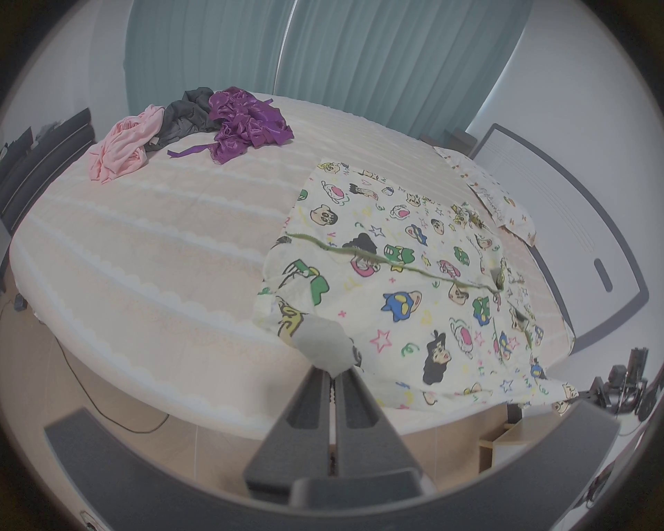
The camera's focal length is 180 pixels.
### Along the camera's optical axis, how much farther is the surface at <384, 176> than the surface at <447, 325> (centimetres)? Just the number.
21

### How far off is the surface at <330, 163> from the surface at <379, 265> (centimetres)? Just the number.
27

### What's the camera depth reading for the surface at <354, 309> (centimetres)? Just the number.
18

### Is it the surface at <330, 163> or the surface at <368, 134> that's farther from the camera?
surface at <368, 134>

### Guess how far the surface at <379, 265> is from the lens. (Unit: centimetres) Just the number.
22

